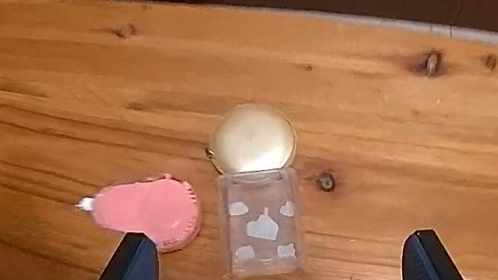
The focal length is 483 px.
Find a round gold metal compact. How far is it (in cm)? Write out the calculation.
Location: (253, 140)
Edge pixels: (209, 143), (295, 132)
Size in pixels = sqrt((295 - 209)^2 + (143 - 132)^2) = 87 px
True size: about 5.2 cm
Distance = focal length * true size / size in pixels = 483 * 5.2 / 87 = 28.9 cm
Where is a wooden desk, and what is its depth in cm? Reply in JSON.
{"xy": [471, 111], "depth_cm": 30.4}
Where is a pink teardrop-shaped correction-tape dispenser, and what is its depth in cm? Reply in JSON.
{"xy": [150, 213], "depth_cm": 27.1}
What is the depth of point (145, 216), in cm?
27.0
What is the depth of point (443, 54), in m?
0.324
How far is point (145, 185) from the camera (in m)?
0.278
